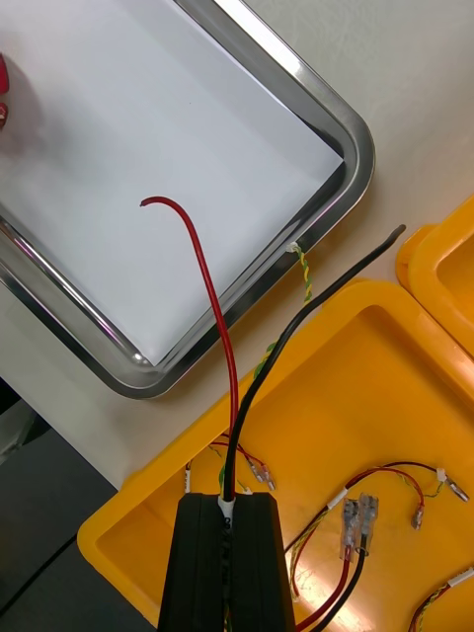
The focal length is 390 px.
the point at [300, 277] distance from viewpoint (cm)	29.1
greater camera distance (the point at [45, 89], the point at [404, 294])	point at [45, 89]
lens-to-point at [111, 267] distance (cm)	31.3
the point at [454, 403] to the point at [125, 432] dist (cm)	27.1
